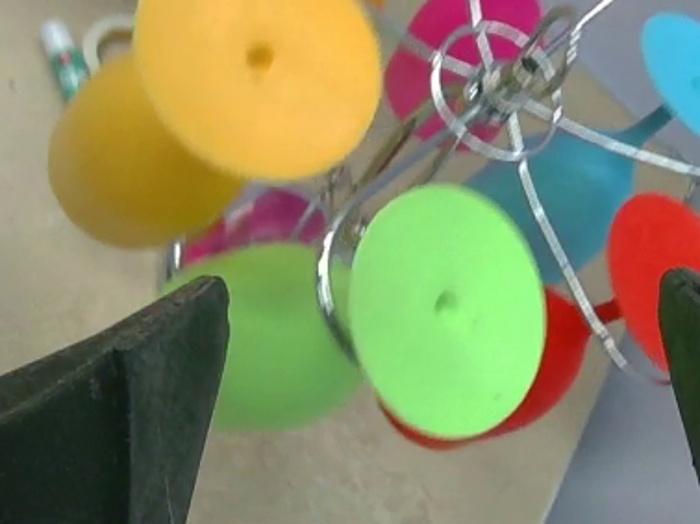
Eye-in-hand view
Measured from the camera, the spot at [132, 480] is 0.11 m away.
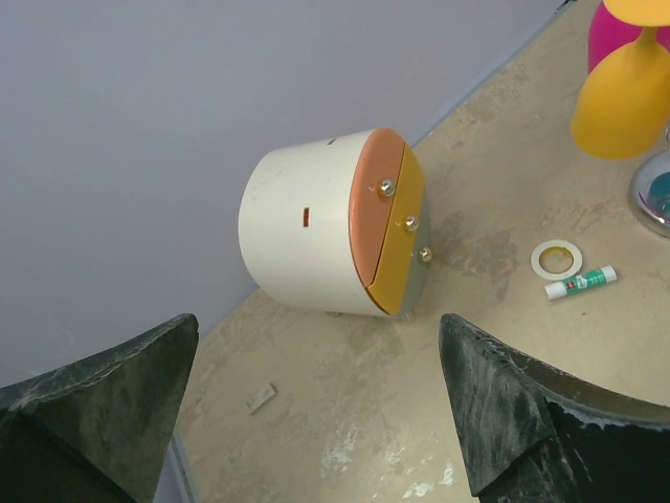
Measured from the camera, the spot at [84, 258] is 0.59 m away.
